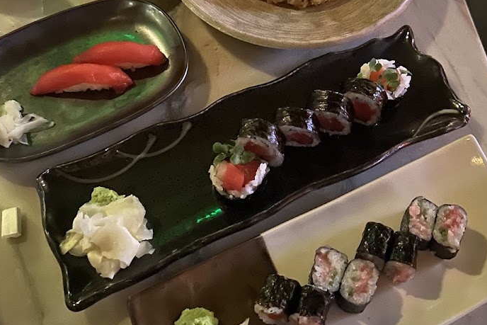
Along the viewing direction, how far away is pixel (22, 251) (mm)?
523
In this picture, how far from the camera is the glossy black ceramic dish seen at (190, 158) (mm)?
561
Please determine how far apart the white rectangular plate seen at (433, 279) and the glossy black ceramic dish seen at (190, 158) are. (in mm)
199
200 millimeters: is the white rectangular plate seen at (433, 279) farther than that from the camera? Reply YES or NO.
YES
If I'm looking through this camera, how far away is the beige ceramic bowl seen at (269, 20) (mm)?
617
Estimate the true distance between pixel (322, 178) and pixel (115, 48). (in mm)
196
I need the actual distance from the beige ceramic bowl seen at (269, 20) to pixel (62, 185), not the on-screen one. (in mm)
213
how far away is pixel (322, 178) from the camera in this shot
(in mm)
553
